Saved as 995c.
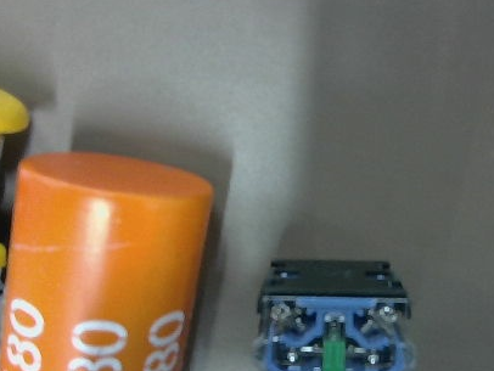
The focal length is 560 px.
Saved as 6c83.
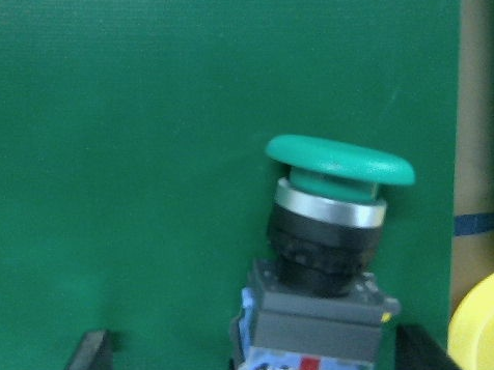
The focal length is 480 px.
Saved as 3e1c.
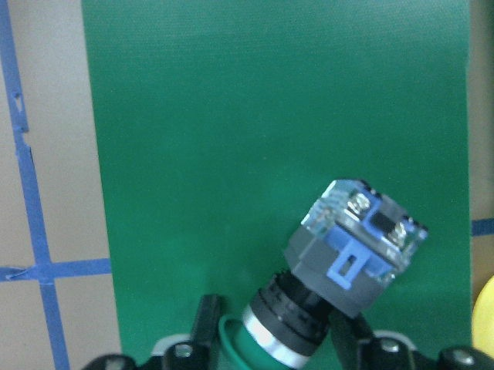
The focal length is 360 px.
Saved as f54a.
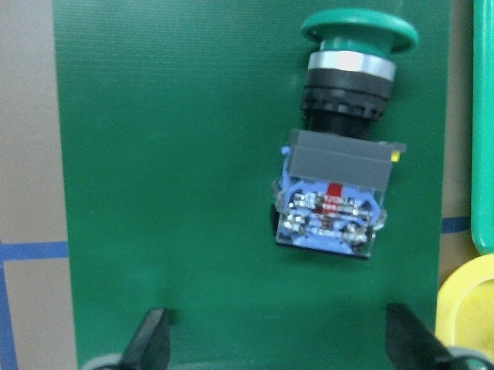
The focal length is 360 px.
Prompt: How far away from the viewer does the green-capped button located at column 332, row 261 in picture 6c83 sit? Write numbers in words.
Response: one hundred twenty-five millimetres

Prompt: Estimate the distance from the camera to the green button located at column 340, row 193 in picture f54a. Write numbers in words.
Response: one hundred twenty-one millimetres

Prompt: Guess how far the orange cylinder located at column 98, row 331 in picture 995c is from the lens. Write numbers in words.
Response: one hundred thirty millimetres

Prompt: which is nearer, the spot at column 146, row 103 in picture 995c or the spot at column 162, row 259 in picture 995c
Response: the spot at column 162, row 259 in picture 995c

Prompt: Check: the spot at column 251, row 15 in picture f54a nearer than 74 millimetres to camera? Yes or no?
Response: no

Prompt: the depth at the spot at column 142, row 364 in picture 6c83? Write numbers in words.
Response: one hundred forty-nine millimetres

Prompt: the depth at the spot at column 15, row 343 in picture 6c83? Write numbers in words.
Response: one hundred forty-two millimetres

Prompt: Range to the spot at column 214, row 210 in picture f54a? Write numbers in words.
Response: one hundred forty-three millimetres

